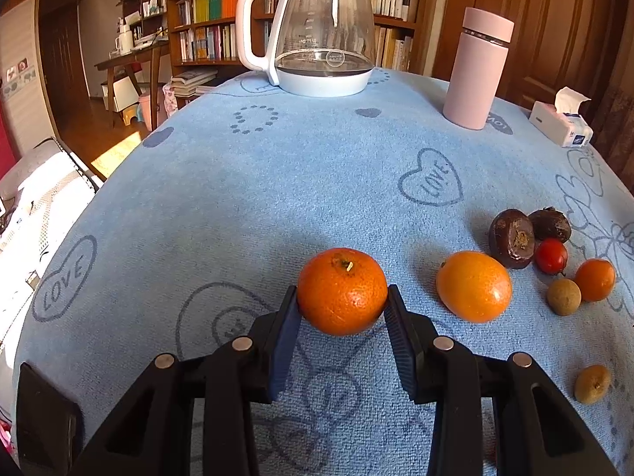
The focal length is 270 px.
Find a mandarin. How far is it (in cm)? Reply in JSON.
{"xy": [342, 292], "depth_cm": 9.8}
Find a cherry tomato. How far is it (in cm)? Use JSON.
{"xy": [551, 255], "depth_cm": 15.2}
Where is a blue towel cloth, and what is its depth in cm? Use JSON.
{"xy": [257, 197], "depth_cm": 18.2}
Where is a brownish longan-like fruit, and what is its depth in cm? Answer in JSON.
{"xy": [563, 296], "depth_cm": 12.7}
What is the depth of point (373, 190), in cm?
20.1
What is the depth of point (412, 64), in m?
0.91
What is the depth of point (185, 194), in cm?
17.4
